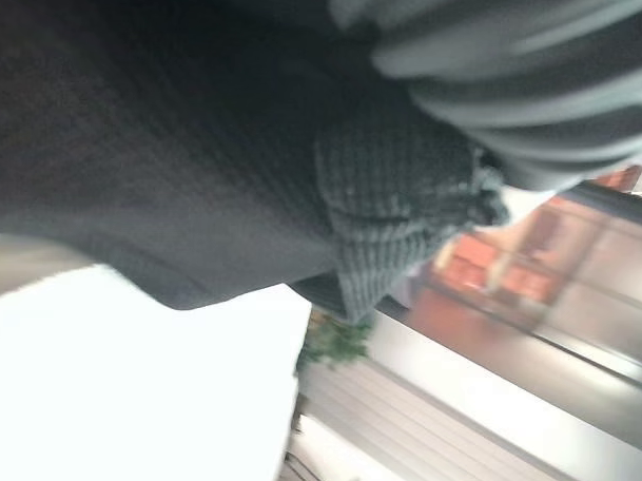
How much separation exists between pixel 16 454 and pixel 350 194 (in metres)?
0.500

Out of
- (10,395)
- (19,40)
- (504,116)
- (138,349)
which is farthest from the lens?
(138,349)

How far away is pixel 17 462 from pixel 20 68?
1.545 ft

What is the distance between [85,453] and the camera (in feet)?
1.385

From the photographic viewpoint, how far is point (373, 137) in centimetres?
8.5

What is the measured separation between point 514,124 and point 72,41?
9.9 cm

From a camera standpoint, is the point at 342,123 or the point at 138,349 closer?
the point at 342,123

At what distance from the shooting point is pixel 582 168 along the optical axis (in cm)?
7.4

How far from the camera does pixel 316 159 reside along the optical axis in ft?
0.287

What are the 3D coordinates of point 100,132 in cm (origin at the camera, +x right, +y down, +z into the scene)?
(-6.1, -3.0, 9.6)

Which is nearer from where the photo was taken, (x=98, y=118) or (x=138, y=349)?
(x=98, y=118)

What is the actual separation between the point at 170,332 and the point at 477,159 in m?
0.525

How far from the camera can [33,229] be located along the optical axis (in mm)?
126

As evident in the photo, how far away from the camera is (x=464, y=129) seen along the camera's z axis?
0.265 ft

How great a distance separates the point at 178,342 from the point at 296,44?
530mm

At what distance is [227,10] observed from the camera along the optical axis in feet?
0.242

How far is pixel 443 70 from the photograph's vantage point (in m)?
0.069

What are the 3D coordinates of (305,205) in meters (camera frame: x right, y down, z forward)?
(-0.004, -0.010, 0.092)

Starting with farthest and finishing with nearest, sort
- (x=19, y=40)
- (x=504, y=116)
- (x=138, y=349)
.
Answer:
1. (x=138, y=349)
2. (x=19, y=40)
3. (x=504, y=116)

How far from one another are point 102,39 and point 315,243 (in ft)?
0.220

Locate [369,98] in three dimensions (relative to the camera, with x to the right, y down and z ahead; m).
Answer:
(0.013, -0.036, 0.087)

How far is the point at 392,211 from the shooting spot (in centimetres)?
8.6

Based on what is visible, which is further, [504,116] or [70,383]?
[70,383]
